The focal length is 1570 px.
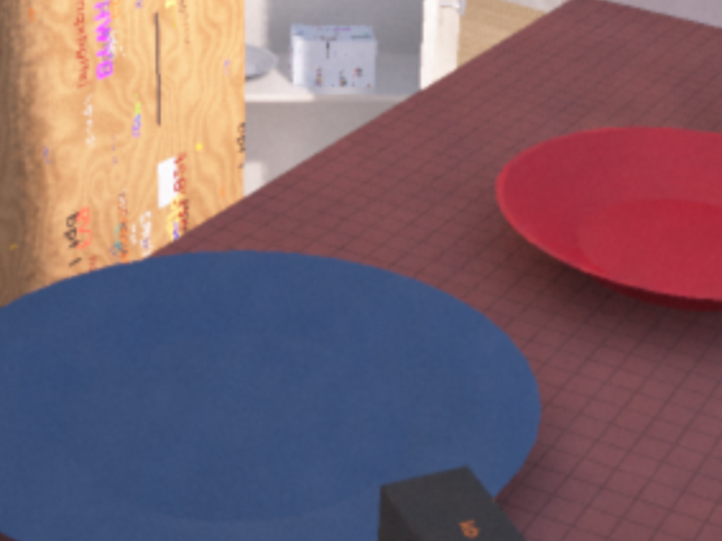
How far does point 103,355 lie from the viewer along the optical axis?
0.580m

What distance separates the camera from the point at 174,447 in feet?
1.754

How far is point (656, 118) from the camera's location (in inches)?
32.19

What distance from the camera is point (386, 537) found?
41.0 centimetres

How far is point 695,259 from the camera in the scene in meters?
0.667

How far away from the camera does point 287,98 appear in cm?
240.4

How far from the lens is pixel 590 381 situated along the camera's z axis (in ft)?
1.918

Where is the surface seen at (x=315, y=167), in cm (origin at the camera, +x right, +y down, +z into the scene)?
(-2.1, -4.8, 74.4)

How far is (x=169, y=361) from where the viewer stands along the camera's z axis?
582 millimetres

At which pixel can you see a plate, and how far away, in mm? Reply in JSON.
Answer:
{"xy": [690, 215], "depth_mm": 706}

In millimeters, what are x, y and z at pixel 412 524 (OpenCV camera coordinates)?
(13, 63, 393)
